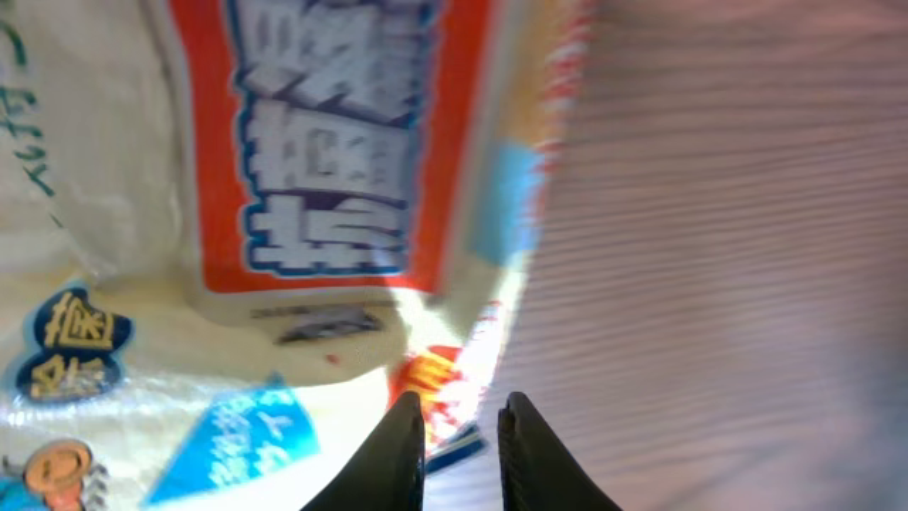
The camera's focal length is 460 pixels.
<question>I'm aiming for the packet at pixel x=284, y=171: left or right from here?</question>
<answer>To center on the packet at pixel x=284, y=171, the arm must translate left.</answer>
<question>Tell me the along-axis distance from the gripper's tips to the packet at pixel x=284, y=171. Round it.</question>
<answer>Ignoring sideways offset, the packet at pixel x=284, y=171 is ahead of the fingertips along the gripper's axis by 4 centimetres.</answer>
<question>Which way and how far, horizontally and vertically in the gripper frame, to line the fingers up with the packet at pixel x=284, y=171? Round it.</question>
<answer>The alignment correction needed for the packet at pixel x=284, y=171 in gripper coordinates is 4 centimetres left and 4 centimetres up.</answer>
